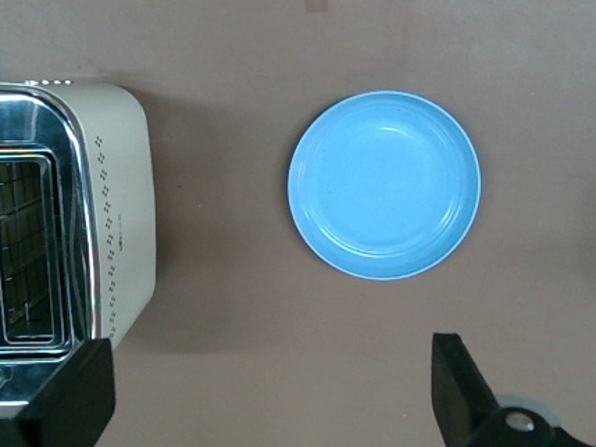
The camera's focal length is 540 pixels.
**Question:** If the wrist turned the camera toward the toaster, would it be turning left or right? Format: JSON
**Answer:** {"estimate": "left"}

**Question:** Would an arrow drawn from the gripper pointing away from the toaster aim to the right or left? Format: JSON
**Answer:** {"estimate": "right"}

